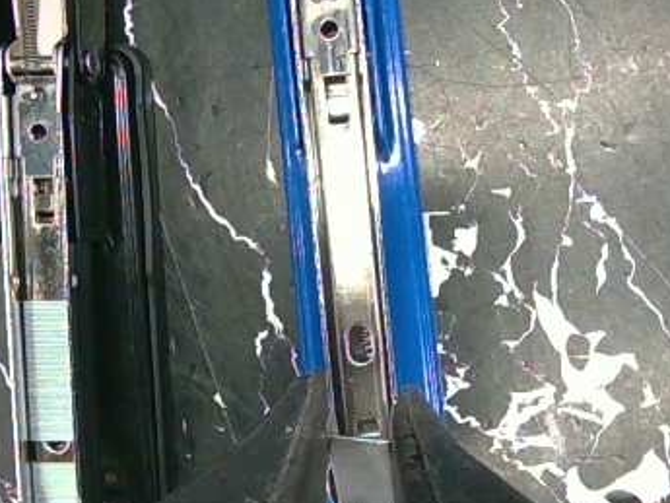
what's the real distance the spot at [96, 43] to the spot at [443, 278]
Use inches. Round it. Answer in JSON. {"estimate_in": 4}
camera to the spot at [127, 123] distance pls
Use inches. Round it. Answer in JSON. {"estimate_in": 8}
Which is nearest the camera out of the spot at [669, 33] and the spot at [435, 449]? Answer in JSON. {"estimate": "spot at [435, 449]"}
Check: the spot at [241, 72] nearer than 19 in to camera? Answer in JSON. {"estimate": true}
